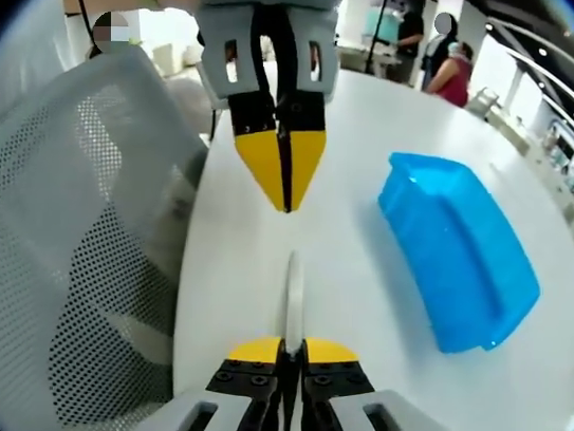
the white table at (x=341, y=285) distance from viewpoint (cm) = 14.7
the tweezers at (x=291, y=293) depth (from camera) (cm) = 13.6
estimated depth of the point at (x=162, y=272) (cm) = 15.1
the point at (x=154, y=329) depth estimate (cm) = 12.6
